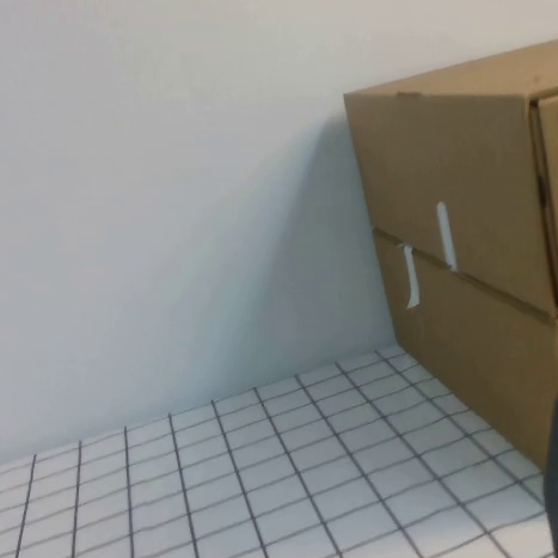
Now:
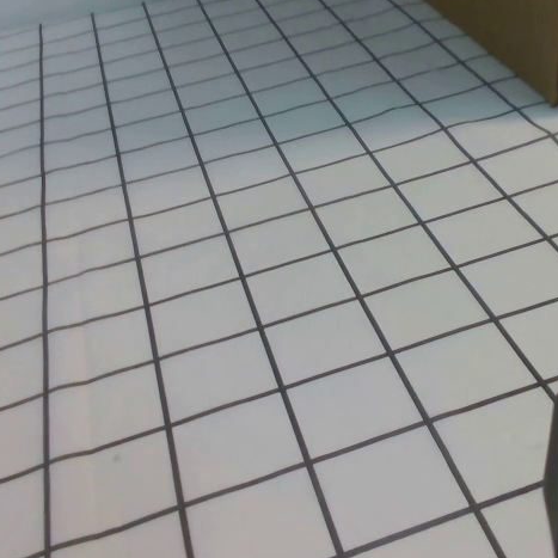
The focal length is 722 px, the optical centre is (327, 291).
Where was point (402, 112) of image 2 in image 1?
[447, 515]
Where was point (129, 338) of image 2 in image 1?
out of view
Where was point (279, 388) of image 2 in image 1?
out of view
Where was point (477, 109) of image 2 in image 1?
[513, 509]
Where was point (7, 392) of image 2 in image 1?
out of view
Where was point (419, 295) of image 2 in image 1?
out of view
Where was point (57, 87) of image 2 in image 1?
[143, 497]
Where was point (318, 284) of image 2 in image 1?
out of view
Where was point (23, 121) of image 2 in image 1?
[114, 536]
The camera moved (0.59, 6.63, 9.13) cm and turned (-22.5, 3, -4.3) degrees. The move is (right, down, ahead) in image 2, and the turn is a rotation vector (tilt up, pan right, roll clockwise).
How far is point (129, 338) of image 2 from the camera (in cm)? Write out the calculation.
Match in image 1: out of view, so can't triangulate
Estimated depth ≈ 33.7 cm
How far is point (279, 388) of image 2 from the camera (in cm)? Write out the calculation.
Match in image 1: out of view, so can't triangulate
Estimated depth ≈ 30.3 cm
